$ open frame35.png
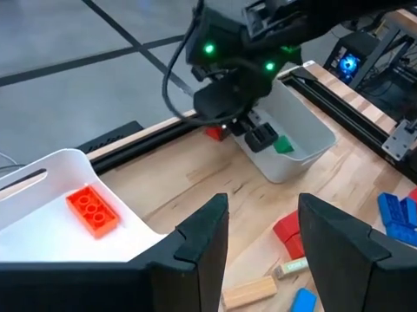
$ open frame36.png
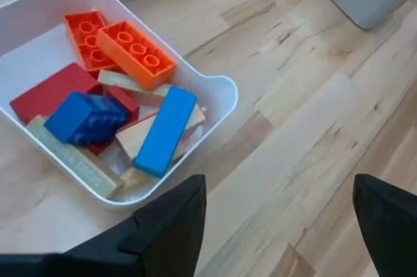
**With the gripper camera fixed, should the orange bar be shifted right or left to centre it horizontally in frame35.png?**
right

